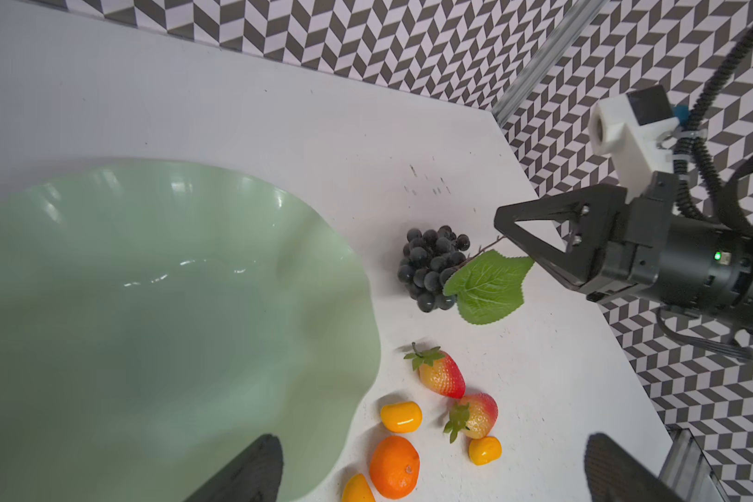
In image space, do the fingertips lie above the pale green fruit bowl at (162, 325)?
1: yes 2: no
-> 2
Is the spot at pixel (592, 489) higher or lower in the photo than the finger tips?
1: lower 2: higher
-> 1
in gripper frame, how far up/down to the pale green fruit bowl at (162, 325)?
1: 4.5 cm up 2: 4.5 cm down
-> 2
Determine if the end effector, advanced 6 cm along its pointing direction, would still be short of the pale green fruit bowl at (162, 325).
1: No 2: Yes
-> 2
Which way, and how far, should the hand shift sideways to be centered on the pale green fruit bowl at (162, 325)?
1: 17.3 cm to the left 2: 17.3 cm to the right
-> 1
